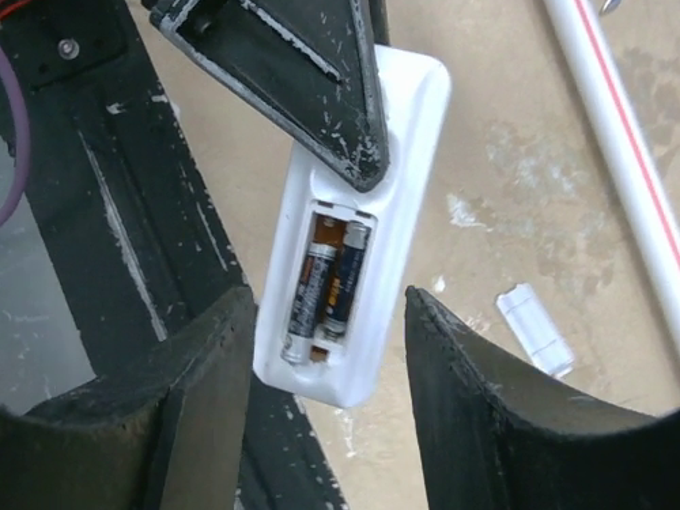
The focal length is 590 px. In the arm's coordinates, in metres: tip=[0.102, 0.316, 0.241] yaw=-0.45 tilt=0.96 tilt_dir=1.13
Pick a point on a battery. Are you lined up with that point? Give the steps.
Battery: at (340, 297)
Going straight down, the gripper lands at: (334, 296)
Error right in the image: about 0.002 m
Error up in the image: about 0.000 m
Image right, in the arm's axes = (cos(yaw), sin(yaw)) = (cos(-0.45), sin(-0.45)) = (0.900, -0.435)
Image up, in the arm's axes = (-sin(yaw), cos(yaw)) = (0.435, 0.900)
Move = error right * image right + error up * image up = 0.002 * (0.900, -0.435) + 0.000 * (0.435, 0.900) = (0.002, -0.001) m
Goal = tip + move = (0.102, 0.316) + (0.002, -0.001) = (0.104, 0.315) m
Length of the move = sqrt(0.002^2 + (-0.001)^2) = 0.002 m
Lined up (within 0.02 m)? 0.002 < 0.02, so yes
